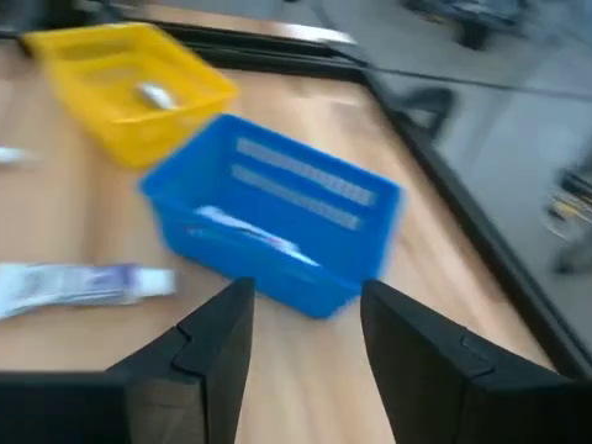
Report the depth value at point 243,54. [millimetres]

487 mm

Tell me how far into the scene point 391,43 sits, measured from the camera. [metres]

3.183 m

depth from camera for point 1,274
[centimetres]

21.9 cm

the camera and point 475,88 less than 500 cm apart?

yes

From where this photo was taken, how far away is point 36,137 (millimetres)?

320 mm

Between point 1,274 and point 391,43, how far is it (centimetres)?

341.7 cm

